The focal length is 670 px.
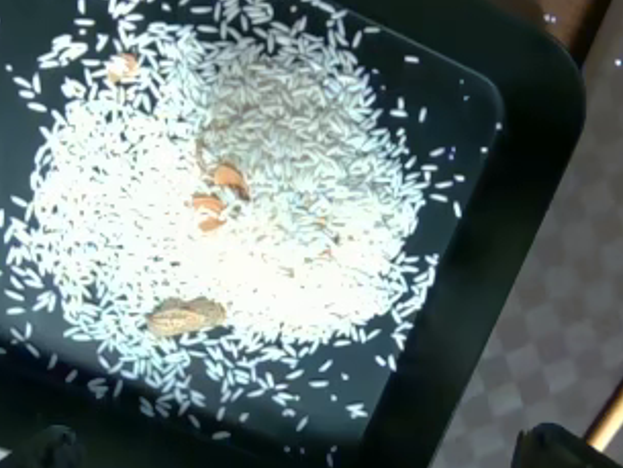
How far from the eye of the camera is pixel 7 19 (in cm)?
22.1

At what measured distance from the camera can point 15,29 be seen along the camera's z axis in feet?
0.73

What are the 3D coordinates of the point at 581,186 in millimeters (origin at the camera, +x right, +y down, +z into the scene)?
(105, -18, 259)

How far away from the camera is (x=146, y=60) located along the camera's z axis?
229mm

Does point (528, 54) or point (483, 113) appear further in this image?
point (483, 113)

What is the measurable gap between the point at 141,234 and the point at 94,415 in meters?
0.07

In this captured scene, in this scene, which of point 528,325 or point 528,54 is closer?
point 528,54

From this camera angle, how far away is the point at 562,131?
0.750 ft

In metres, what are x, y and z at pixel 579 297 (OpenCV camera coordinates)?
(0.106, 0.025, 0.265)

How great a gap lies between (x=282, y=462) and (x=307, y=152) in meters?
0.12

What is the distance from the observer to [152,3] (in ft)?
0.75

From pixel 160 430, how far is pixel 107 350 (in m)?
0.04

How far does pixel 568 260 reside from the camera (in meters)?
0.26

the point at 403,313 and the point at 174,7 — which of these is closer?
the point at 174,7

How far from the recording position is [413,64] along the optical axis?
24.4 cm

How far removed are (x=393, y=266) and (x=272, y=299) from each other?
0.154ft

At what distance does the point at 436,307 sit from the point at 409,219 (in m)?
0.04

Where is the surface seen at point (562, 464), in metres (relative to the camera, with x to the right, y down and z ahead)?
(0.031, 0.029, 0.083)

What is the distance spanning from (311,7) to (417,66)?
4.4 cm

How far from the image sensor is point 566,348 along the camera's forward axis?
0.27 meters

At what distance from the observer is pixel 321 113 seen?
0.24 m
